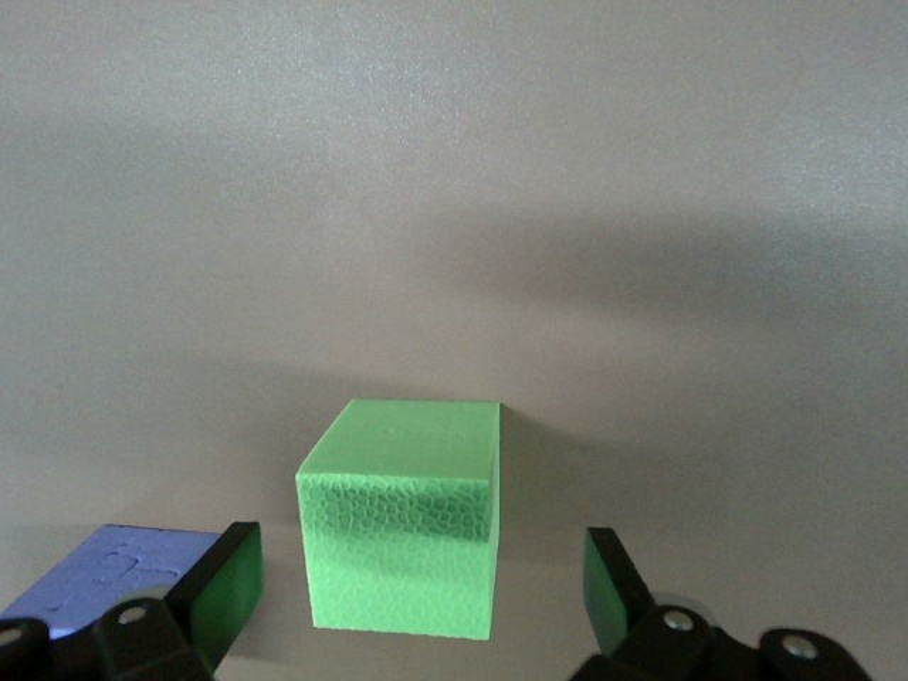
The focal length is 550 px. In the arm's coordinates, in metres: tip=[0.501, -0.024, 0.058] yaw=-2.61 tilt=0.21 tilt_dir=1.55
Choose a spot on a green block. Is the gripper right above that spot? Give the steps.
Green block: pixel (399, 481)
Where the gripper would land: (426, 545)
Offset right in the image ≈ -0.007 m
Offset up in the image ≈ 0.022 m
Image right, in the arm's axes = (cos(yaw), sin(yaw)) = (cos(-2.61), sin(-2.61)) = (-0.862, -0.507)
Image up, in the arm's axes = (-sin(yaw), cos(yaw)) = (0.507, -0.862)
Move = offset right × image right + offset up × image up = -0.007 × (-0.862, -0.507) + 0.022 × (0.507, -0.862) = (0.017, -0.015) m
New position = tip + move = (0.501, -0.024) + (0.017, -0.015) = (0.518, -0.039) m
Length of the move = √(0.017² + (-0.015)²) = 0.023 m
Lined up (within 0.02 m)? 0.023 ≥ 0.02, so no
